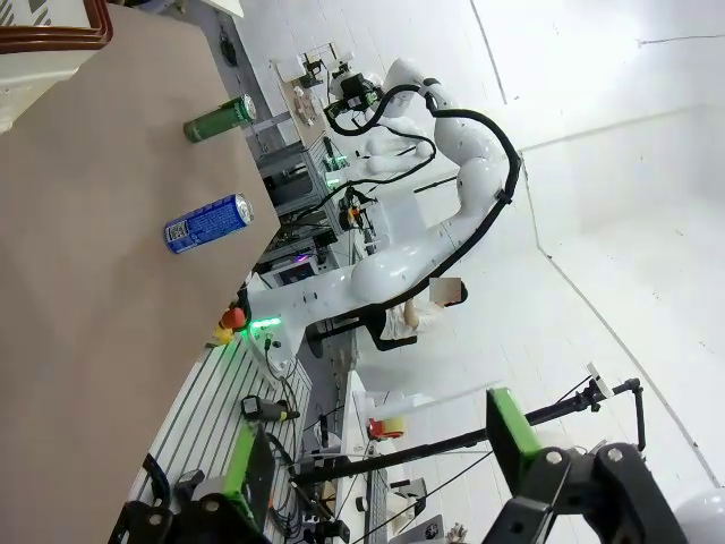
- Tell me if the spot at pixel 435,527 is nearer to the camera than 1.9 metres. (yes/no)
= Yes.
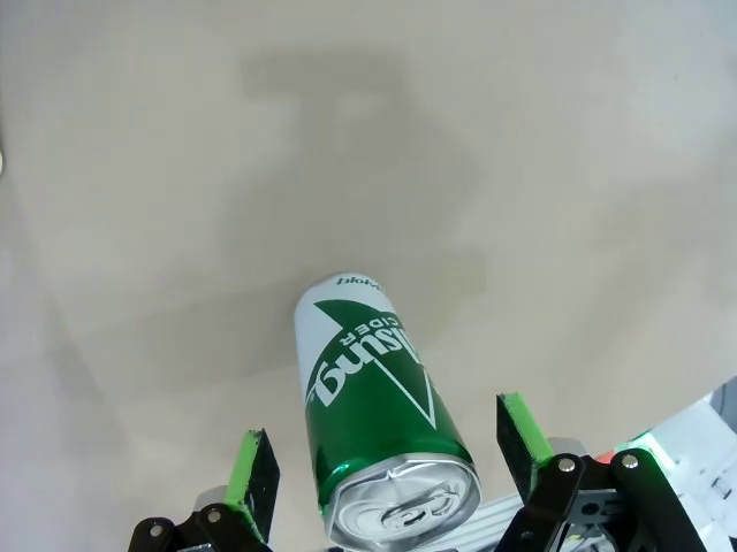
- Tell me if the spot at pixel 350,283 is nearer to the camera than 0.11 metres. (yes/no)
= No.
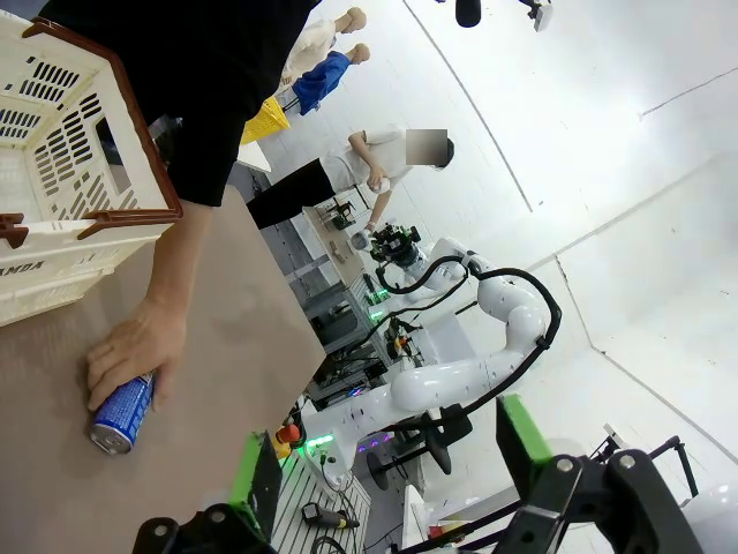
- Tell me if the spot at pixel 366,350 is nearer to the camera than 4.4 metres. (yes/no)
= Yes.
